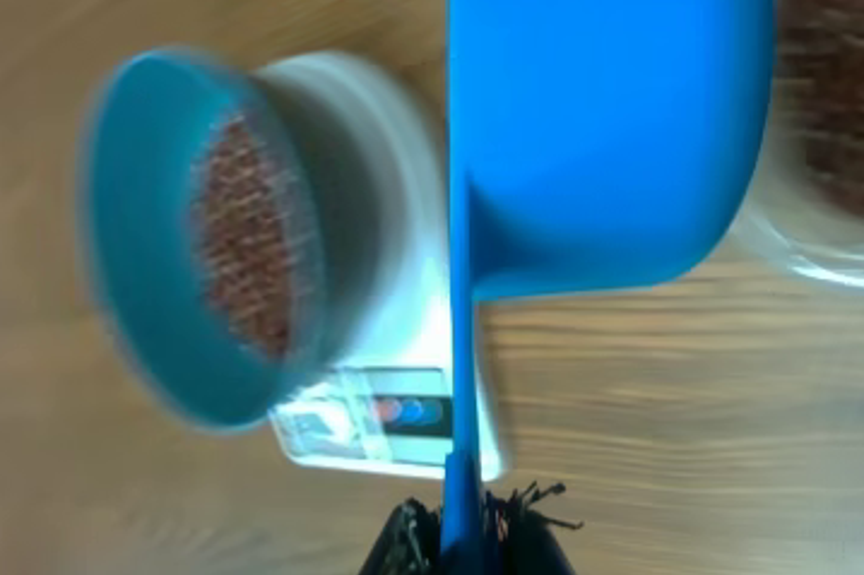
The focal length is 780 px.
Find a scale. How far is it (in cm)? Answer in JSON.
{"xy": [367, 422], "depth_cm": 41.8}
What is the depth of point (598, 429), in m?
0.354
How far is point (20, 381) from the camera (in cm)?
70.9
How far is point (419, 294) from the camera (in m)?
0.370
